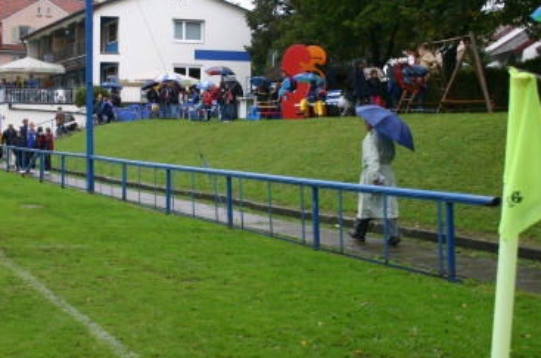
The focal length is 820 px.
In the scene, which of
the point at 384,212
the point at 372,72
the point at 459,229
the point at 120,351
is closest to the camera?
the point at 120,351

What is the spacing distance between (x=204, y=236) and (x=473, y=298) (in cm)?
497

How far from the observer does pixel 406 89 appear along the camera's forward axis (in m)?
23.0

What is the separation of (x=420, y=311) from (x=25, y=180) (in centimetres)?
1849

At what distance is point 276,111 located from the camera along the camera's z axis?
3236cm

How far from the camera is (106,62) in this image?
177 ft

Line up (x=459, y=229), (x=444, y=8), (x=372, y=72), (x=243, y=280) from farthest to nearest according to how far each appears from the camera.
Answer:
(x=444, y=8), (x=372, y=72), (x=459, y=229), (x=243, y=280)

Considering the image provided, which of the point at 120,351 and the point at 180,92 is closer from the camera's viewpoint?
the point at 120,351

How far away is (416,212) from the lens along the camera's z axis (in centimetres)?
1405

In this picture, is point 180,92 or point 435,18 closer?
point 435,18

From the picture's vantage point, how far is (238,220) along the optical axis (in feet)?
45.9

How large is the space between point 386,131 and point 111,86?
36516 millimetres

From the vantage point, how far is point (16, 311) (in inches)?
273

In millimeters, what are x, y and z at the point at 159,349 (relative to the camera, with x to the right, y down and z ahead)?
(-800, 1233, 5972)

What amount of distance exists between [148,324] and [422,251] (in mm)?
5687

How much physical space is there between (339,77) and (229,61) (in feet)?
33.5

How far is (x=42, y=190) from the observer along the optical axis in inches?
787

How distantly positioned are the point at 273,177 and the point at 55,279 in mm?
4587

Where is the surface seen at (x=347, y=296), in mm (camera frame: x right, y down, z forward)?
(721, 1114, 7925)

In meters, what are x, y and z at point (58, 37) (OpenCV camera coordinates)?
(-16.95, -11.29, 64.36)

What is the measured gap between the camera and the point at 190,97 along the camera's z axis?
138ft

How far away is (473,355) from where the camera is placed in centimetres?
603

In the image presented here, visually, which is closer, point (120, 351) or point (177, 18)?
point (120, 351)
